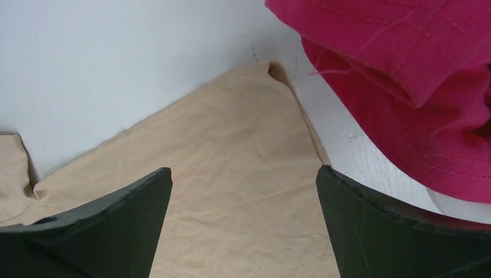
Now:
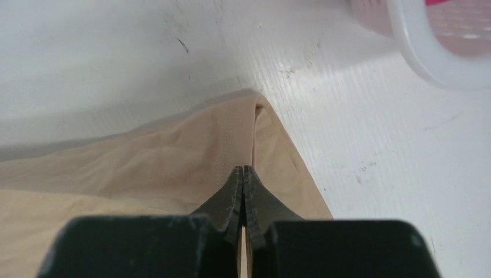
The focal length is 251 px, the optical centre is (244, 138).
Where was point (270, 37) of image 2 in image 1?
[336, 105]
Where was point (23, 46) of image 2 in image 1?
[147, 96]
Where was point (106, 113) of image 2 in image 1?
[195, 149]
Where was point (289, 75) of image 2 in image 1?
[352, 139]
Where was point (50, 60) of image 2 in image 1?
[162, 107]
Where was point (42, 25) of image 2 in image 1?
[160, 83]
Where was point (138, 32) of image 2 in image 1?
[224, 92]
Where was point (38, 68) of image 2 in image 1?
[154, 111]
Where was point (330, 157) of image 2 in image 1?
hidden
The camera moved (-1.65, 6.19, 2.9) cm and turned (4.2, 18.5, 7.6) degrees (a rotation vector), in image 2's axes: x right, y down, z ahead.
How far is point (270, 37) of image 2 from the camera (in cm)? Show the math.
Match in image 1: (336, 105)
Lens distortion: small
With the camera's turn undone = (336, 105) rotated by (-4.2, -18.5, -7.6) degrees = (247, 119)
Shift in y = 119 - 37 = 82 px
Pixels from centre = 119 - 138 = -19 px
Depth = (focal length * move down - pixels from centre * move ahead) / shift = (251 * 6.19 - (-19) * 2.9) / 82 = (1553.69 - (-55.1)) / 82 = 1608.79 / 82 = 19.6 cm
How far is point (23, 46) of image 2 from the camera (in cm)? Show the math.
Match in image 1: (147, 96)
Lens distortion: small
With the camera's turn undone = (147, 96) rotated by (-4.2, -18.5, -7.6) degrees = (33, 130)
Shift in y = 130 - 46 = 84 px
Pixels from centre = 130 - 138 = -8 px
Depth = (focal length * move down - pixels from centre * move ahead) / shift = (251 * 6.19 - (-8) * 2.9) / 84 = (1553.69 - (-23.2)) / 84 = 1576.89 / 84 = 18.8 cm
